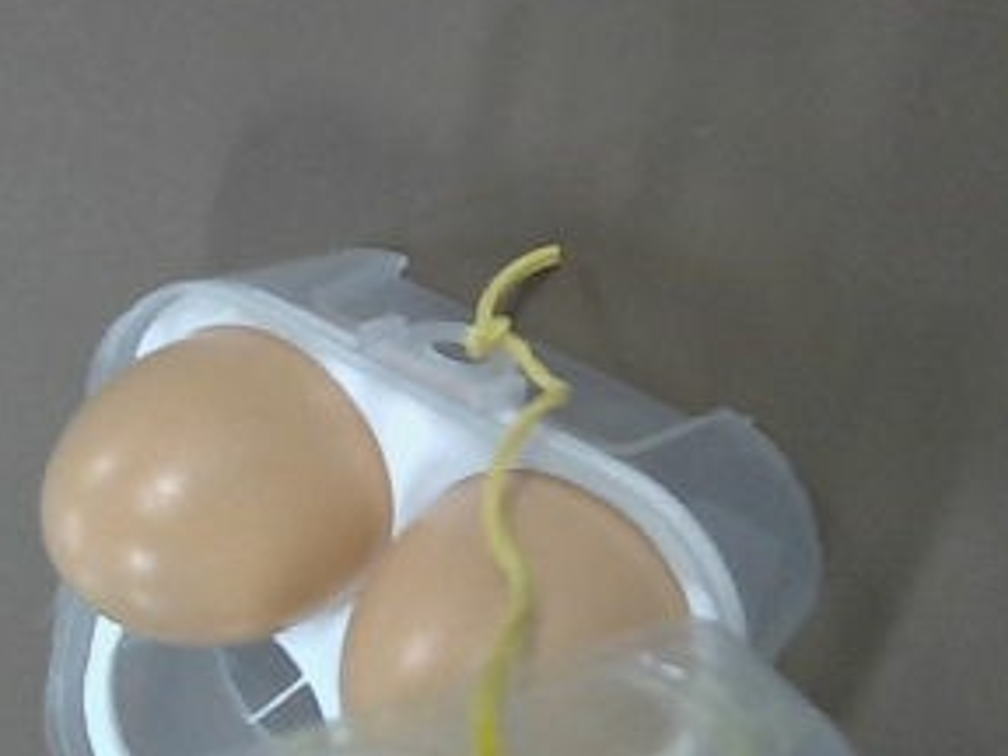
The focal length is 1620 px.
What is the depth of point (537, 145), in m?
0.222
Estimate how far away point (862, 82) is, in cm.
19.5
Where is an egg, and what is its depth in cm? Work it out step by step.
Position in the image: (215, 495)
Edge pixels: (73, 587), (349, 403)
Size in pixels = √((349 − 73)² + (587 − 403)²) = 332 px
Actual size ≈ 4.2 cm
Distance = focal length × actual size ÷ size in pixels = 1620 × 4.2 ÷ 332 = 20.5 cm
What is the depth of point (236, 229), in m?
0.255
